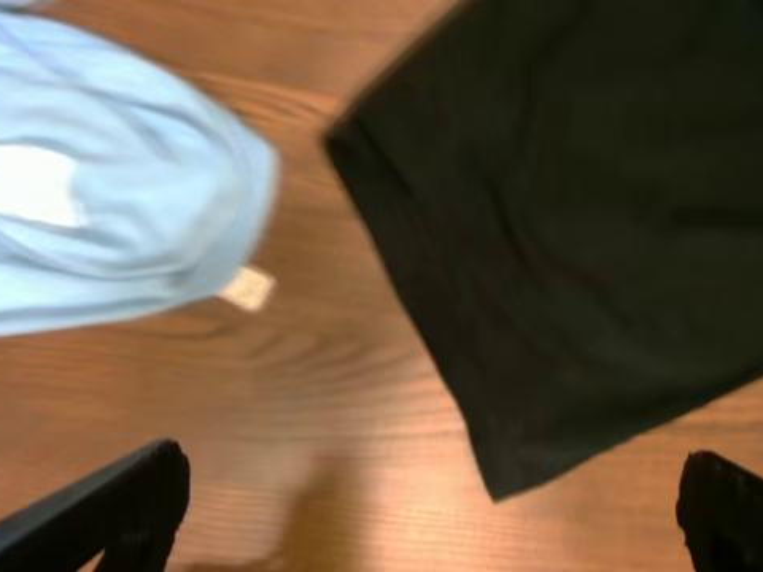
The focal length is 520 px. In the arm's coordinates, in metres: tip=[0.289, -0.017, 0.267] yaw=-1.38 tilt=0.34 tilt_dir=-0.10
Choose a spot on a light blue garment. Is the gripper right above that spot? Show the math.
Light blue garment: at (42, 94)
Where the gripper would land: (396, 283)
Gap right in the picture ≈ -0.217 m
Gap up in the picture ≈ 0.118 m
Picture right, in the arm's axes = (cos(yaw), sin(yaw)) = (cos(-1.38), sin(-1.38)) = (0.190, -0.982)
Picture up, in the arm's axes = (-sin(yaw), cos(yaw)) = (0.982, 0.190)
Move = gap right × picture right + gap up × picture up = -0.217 × (0.190, -0.982) + 0.118 × (0.982, 0.190) = (0.075, 0.236) m
Goal = tip + move = (0.289, -0.017) + (0.075, 0.236) = (0.364, 0.219) m
Length of the move = √(0.075² + 0.236²) = 0.248 m
Lined up (within 0.02 m)? 0.248 ≥ 0.02, so no
